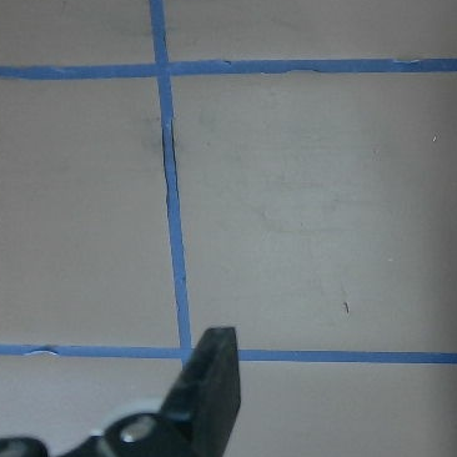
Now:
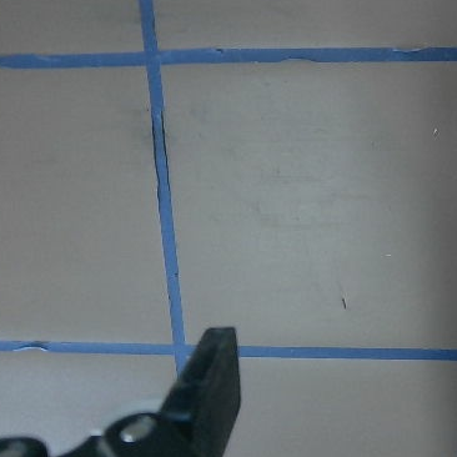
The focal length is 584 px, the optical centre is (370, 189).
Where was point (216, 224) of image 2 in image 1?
[223, 229]
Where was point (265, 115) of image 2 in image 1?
[271, 124]
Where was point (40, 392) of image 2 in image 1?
[49, 396]
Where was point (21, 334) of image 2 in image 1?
[32, 338]
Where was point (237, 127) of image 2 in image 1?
[244, 136]
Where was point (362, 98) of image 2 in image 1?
[364, 107]
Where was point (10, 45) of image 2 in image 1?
[27, 58]
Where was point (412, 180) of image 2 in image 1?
[413, 186]
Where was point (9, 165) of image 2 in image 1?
[23, 173]
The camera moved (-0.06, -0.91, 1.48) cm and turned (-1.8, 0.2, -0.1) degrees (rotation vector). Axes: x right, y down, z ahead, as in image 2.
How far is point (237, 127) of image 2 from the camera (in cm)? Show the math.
In image 1: (244, 136)
Lens distortion: small
Corrected for the turn = (244, 136) rotated by (1.8, -0.2, 0.1) degrees = (242, 117)
Shift in y = 117 − 127 = -10 px
Pixels from centre = 117 − 189 = -72 px
Depth = (focal length × move down − pixels from centre × move ahead) / shift = (584 × (-0.91) − (-72) × 1.48) / (-10) = (-531.44 − (-106.56)) / (-10) = -424.88 / (-10) = 42.5 cm
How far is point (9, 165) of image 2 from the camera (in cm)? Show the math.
In image 1: (23, 173)
Lens distortion: small
Corrected for the turn = (23, 173) rotated by (1.8, -0.2, 0.1) degrees = (20, 154)
Shift in x = 20 − 9 = 11 px
Pixels from centre = 20 − 370 = -350 px
Depth = (focal length × move right − pixels from centre × move ahead) / shift = (584 × (-0.06) − (-350) × 1.48) / 11 = (-35.04 − (-518)) / 11 = 482.96 / 11 = 43.9 cm
